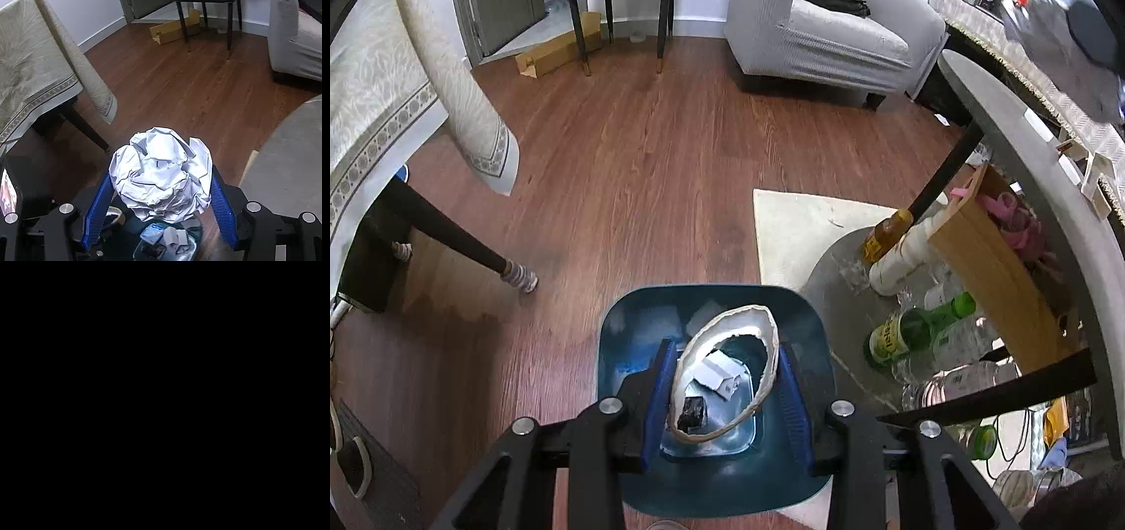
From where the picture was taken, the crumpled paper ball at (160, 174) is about 96 millimeters away.
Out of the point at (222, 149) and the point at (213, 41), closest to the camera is the point at (222, 149).
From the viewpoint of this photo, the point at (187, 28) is 1404 millimeters away.
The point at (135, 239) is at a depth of 594 millimeters.
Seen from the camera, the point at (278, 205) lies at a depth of 142 millimeters.
